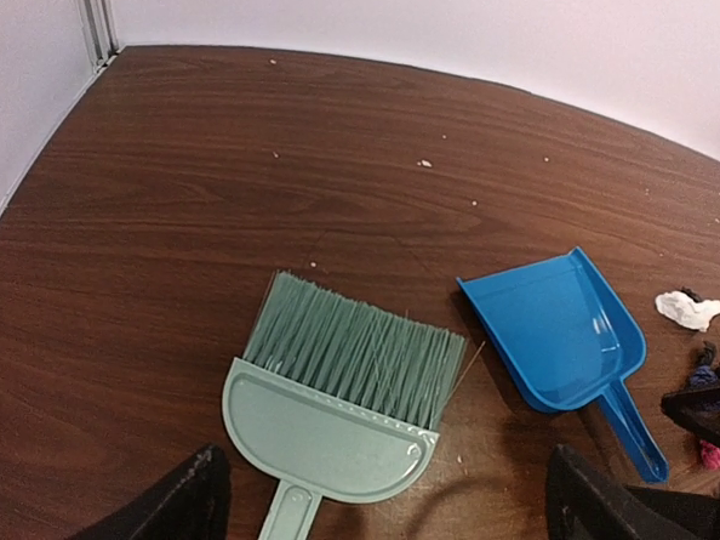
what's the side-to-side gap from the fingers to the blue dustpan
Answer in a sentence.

It's 12.6 centimetres to the right.

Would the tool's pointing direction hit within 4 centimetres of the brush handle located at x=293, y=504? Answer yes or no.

no

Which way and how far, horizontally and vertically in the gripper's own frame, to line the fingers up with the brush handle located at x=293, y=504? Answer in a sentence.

You'd move 4.7 centimetres to the left and 9.8 centimetres down.

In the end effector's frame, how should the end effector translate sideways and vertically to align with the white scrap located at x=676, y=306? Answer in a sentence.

The alignment correction needed for the white scrap located at x=676, y=306 in gripper coordinates is 25.5 centimetres to the right and 7.1 centimetres down.

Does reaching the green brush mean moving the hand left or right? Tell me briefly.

Going by the photo, left.

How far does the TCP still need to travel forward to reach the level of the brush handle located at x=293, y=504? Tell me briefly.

Something like 4.8 centimetres.

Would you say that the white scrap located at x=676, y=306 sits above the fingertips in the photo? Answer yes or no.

Yes.

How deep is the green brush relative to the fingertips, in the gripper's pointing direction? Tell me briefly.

Looks like 10.2 centimetres.

